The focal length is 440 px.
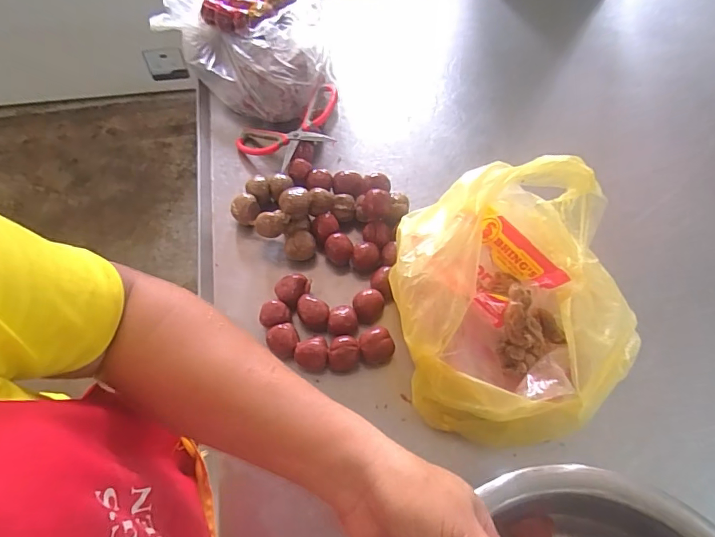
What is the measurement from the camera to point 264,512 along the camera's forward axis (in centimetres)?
42.6

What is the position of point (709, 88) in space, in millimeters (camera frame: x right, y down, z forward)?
(561, -288, 710)

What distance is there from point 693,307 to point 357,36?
0.690 m

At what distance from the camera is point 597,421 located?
45.7 cm

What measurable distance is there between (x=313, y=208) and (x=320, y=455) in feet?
1.036

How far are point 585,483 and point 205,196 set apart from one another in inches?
19.91

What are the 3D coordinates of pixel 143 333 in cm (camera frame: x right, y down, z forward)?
(-14.3, 4.3, 29.7)

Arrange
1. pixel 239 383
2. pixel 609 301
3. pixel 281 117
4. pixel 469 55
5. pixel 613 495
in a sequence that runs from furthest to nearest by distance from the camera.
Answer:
pixel 469 55 → pixel 281 117 → pixel 609 301 → pixel 613 495 → pixel 239 383

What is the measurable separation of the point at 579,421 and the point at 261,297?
34.4 centimetres

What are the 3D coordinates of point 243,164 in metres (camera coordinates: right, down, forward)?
(-0.154, -0.141, 0.603)

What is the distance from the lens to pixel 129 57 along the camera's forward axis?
155.6 cm

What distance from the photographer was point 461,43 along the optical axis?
747 mm

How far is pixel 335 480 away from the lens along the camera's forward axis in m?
0.273

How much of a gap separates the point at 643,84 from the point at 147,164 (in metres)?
1.439

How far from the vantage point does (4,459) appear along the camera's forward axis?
184 millimetres

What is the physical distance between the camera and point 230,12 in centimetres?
61.2

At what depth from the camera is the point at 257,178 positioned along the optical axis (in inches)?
21.77

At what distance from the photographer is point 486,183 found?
42.3 centimetres

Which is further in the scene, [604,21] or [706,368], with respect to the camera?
[604,21]

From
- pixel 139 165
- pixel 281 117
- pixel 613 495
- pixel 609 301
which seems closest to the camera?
pixel 613 495

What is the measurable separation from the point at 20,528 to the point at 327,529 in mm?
293

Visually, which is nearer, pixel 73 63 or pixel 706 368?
pixel 706 368

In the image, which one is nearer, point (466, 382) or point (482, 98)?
point (466, 382)
